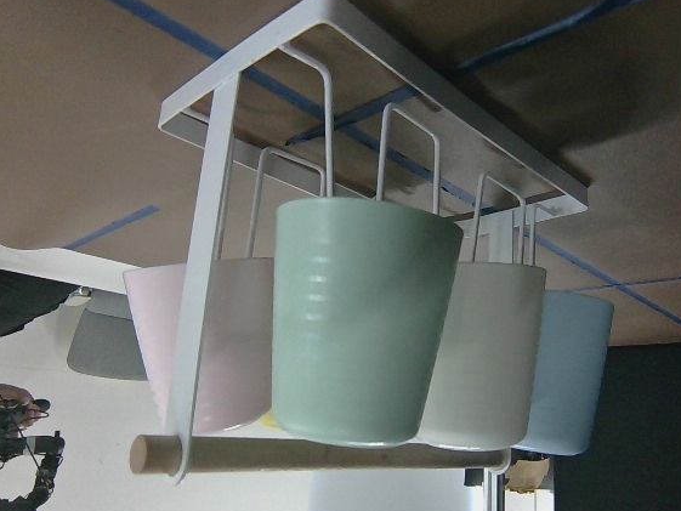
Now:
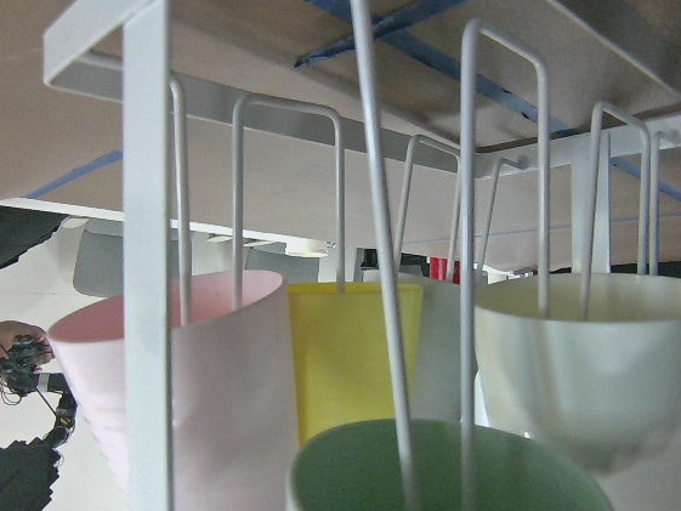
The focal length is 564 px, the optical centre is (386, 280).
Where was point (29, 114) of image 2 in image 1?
[98, 172]
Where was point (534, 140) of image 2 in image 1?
[458, 209]
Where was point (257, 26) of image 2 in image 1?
[263, 118]
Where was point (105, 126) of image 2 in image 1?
[148, 185]
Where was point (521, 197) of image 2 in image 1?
hidden
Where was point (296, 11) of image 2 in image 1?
[287, 110]
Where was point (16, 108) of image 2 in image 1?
[90, 167]
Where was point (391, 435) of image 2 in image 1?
hidden
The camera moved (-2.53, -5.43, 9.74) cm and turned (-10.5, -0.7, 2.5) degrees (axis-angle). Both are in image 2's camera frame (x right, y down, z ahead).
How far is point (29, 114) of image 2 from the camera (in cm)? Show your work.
Match in image 1: (98, 172)
Lens distortion: small
Corrected for the turn = (98, 172) rotated by (10.5, 0.7, -2.5) degrees = (85, 74)
Disparity in x = 85 - 29 = 56 px
Pixels from centre = 85 - 386 = -301 px
Depth = (focal length · move right - pixels from centre · move ahead) / disparity = (564 · (-2.53) - (-301) · 9.74) / 56 = (-1426.92 - (-2931.74)) / 56 = 1504.82 / 56 = 26.9 cm
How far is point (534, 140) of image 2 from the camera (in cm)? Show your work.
Match in image 1: (458, 209)
Lens distortion: small
Corrected for the turn = (458, 209) rotated by (10.5, 0.7, -2.5) degrees = (463, 97)
Disparity in x = 463 - 534 = -71 px
Pixels from centre = 463 - 386 = 77 px
Depth = (focal length · move right - pixels from centre · move ahead) / disparity = (564 · (-2.53) - 77 · 9.74) / (-71) = (-1426.92 - 749.98) / (-71) = -2176.9 / (-71) = 30.7 cm
